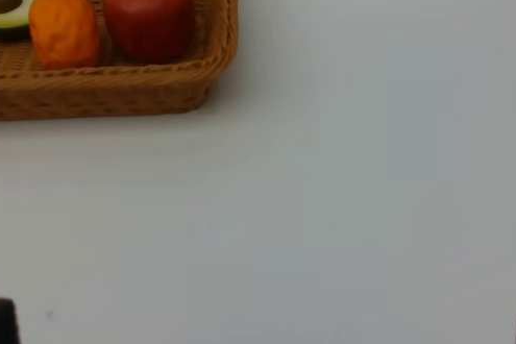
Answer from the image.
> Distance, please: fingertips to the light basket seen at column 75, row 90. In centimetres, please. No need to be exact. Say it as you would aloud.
forty-two centimetres
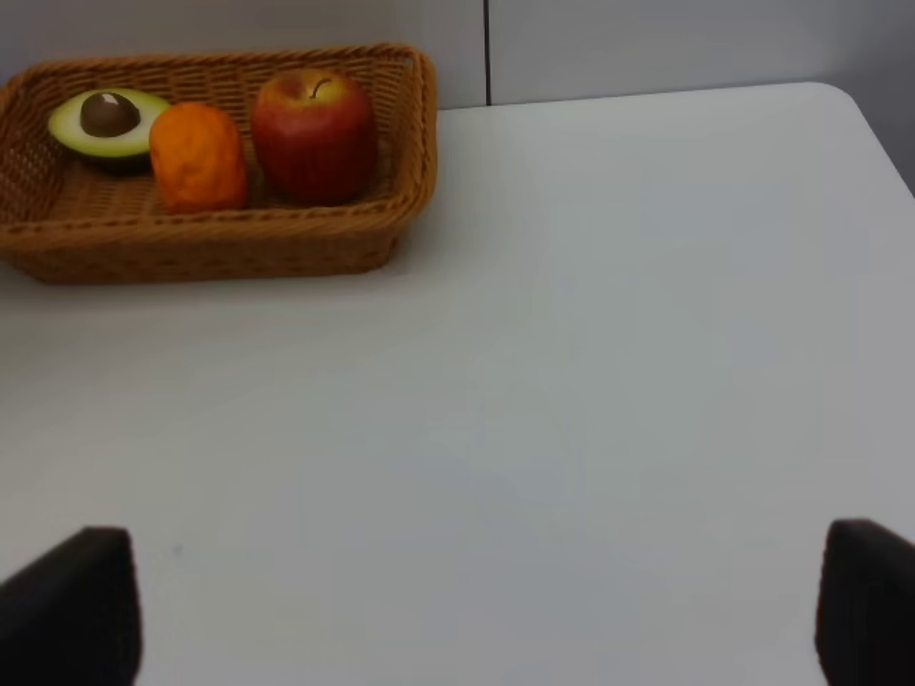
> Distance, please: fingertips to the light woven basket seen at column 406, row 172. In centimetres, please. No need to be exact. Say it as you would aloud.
forty-five centimetres
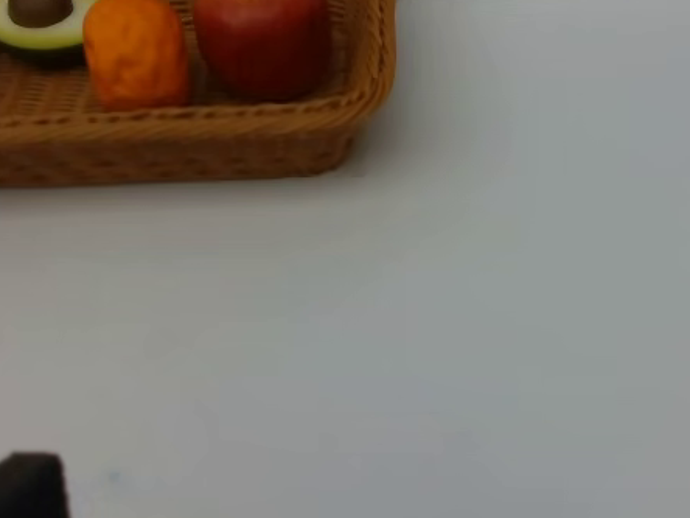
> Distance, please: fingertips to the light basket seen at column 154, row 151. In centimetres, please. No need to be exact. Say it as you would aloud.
forty-three centimetres
